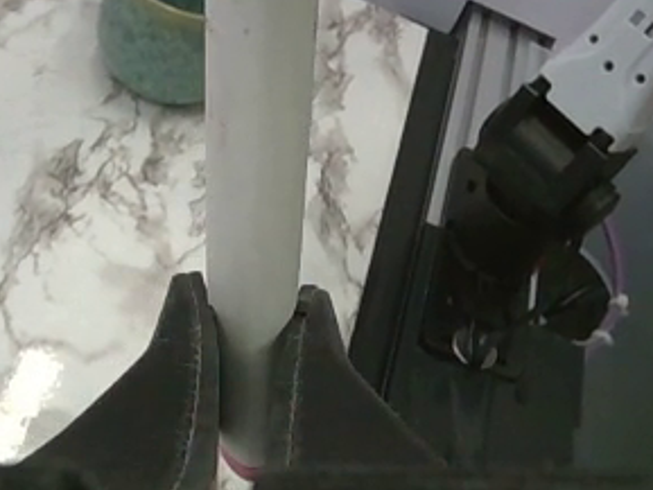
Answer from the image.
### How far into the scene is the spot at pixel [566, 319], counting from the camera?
Around 61.7 centimetres.

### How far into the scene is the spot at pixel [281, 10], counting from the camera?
Around 9.2 centimetres.

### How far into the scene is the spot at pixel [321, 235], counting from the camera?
Around 59.5 centimetres.

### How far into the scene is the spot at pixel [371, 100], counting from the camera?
Around 70.5 centimetres.

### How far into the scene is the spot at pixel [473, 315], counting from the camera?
Around 58.7 centimetres.

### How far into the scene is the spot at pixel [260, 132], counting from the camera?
Around 10.1 centimetres.

